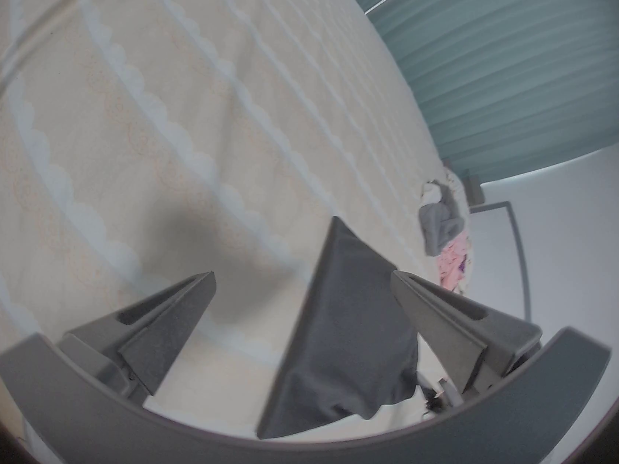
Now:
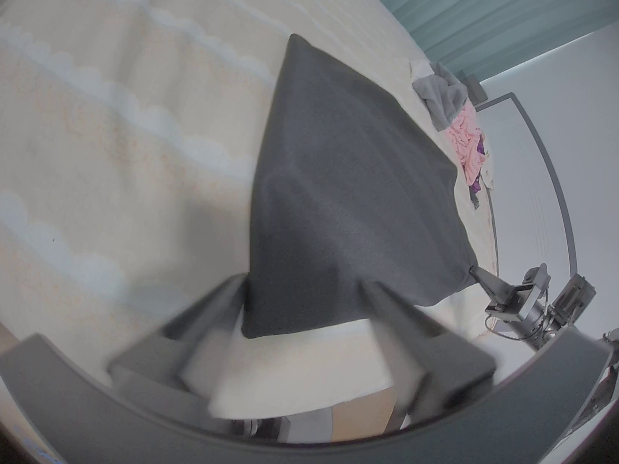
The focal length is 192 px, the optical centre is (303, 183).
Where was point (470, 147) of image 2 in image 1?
[453, 266]
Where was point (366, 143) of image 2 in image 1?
[361, 320]
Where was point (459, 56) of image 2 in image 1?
[469, 157]
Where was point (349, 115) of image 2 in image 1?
[357, 301]
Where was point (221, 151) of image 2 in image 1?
[269, 348]
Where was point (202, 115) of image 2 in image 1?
[261, 324]
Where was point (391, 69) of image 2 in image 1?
[405, 204]
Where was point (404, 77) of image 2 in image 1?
[413, 207]
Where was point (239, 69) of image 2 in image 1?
[290, 272]
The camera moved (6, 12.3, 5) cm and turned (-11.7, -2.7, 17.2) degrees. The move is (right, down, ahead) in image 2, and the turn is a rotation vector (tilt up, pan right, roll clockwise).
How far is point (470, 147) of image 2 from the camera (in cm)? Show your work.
In image 1: (453, 266)
Lens distortion: too large to triangulate
Depth ≈ 48.4 cm
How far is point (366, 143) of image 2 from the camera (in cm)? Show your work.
In image 1: (361, 320)
Lens distortion: too large to triangulate
Depth ≈ 15.8 cm
